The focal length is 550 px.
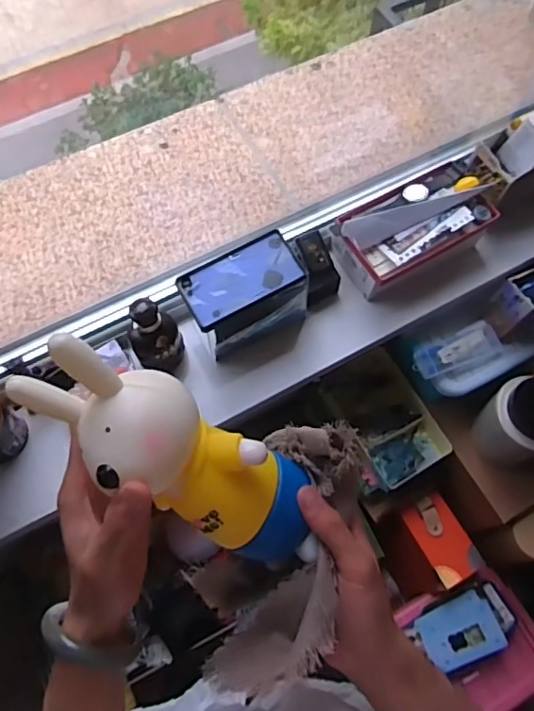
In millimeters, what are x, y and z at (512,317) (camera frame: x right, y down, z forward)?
(328, -51, 737)

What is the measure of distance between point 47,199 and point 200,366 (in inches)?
13.09

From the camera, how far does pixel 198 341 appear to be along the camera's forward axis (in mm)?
743

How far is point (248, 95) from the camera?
0.878m

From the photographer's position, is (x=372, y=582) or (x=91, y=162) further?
(x=91, y=162)

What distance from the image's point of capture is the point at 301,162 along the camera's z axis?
815 millimetres

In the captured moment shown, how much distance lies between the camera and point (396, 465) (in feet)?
2.785

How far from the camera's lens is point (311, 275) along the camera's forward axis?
70.1cm

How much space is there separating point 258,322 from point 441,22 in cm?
66.9

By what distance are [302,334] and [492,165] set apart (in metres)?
0.325

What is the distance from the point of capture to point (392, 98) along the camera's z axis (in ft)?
2.854

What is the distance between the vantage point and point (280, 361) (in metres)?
0.753

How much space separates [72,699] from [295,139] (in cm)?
74.7

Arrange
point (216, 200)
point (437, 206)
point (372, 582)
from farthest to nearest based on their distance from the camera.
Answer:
point (216, 200), point (437, 206), point (372, 582)

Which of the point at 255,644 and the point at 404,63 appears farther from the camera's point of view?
the point at 404,63

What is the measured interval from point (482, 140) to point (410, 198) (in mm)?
129

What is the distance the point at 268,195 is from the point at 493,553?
2.110ft

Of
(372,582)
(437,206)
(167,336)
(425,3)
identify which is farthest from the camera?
(425,3)

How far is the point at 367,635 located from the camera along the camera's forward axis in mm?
357

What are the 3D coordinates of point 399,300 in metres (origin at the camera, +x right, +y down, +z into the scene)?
(0.182, -0.076, 0.760)

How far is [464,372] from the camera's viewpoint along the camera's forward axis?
770mm

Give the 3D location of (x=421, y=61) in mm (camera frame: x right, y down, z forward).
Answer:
(253, -481, 906)

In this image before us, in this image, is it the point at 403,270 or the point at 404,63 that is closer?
the point at 403,270
